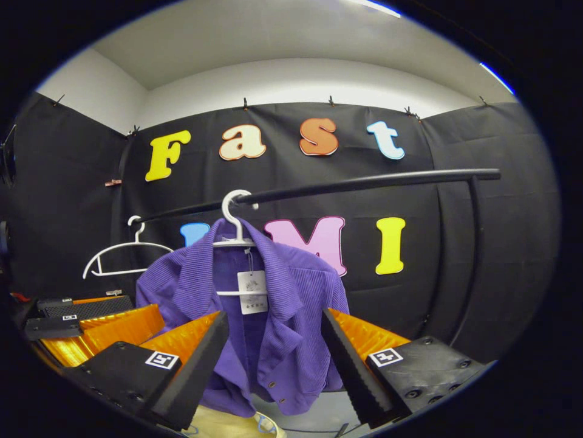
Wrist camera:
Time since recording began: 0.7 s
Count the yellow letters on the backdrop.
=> Two yellow letters
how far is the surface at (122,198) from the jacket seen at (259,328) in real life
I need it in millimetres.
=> Approximately 978 mm.
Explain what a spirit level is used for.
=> A spirit level is used to check whether a surface is perfectly horizontal or vertical.
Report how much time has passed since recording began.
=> It has been 0.7 seconds since recording began.
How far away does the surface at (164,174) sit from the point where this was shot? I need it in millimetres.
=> Approximately 754 mm.
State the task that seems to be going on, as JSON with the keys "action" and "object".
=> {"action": "handling clothing on a hanging rail", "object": "purple jacket"}
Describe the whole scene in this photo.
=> A purple garment with a tag hangs from a white hanger on a black rail, with an empty white hanger beside it. Black curtains with large colourful letters form the backdrop. Black and orange gripper fingers reach in from the bottom of the view.
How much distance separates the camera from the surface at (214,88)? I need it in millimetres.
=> Approximately 1173 mm.
